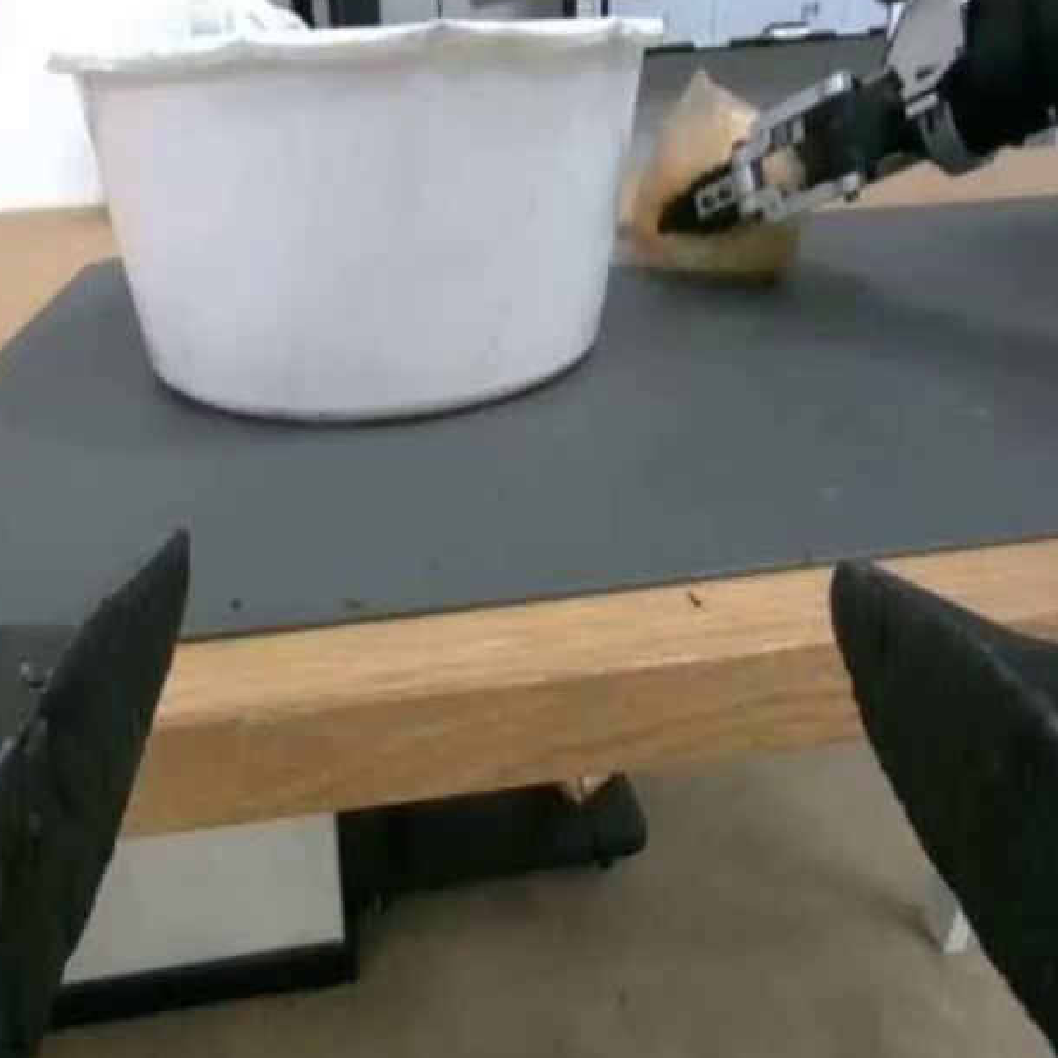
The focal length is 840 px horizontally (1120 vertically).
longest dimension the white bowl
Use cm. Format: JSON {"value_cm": 18.1}
